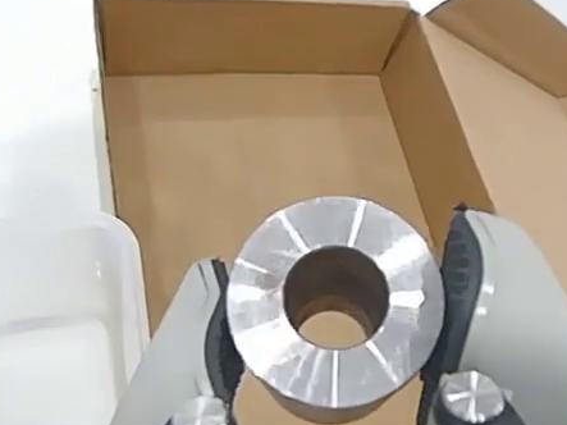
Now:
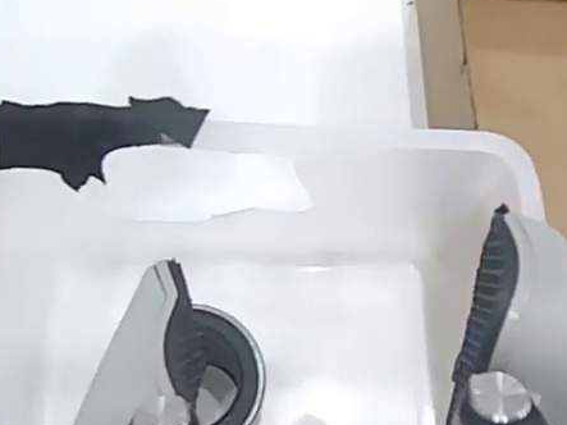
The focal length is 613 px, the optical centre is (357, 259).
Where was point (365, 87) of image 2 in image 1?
[52, 169]
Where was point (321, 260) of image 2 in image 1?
[10, 329]
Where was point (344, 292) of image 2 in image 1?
[34, 354]
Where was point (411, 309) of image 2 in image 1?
[98, 359]
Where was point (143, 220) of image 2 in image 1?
out of view
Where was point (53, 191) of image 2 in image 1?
out of view
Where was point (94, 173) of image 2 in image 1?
out of view
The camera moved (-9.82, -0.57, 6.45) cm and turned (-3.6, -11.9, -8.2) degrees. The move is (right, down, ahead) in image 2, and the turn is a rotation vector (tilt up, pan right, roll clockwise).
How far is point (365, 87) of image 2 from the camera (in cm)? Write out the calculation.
Same point in image 1: (52, 169)
Lens distortion: small
Corrected for the turn = (52, 169) rotated by (3.6, 11.9, 8.2) degrees = (212, 106)
Disparity in x = 212 - 365 = -153 px
Pixels from centre = 212 - 357 = -145 px
Depth = (focal length * move right - pixels from centre * move ahead) / disparity = (613 * (-9.82) - (-145) * 6.45) / (-153) = (-6019.66 - (-935.25)) / (-153) = -5084.41 / (-153) = 33.2 cm
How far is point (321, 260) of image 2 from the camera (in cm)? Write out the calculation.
Same point in image 1: (10, 329)
Lens distortion: small
Corrected for the turn = (10, 329) rotated by (3.6, 11.9, 8.2) degrees = (160, 249)
Disparity in x = 160 - 321 = -161 px
Pixels from centre = 160 - 357 = -197 px
Depth = (focal length * move right - pixels from centre * move ahead) / disparity = (613 * (-9.82) - (-197) * 6.45) / (-161) = (-6019.66 - (-1270.65)) / (-161) = -4749.01 / (-161) = 29.5 cm
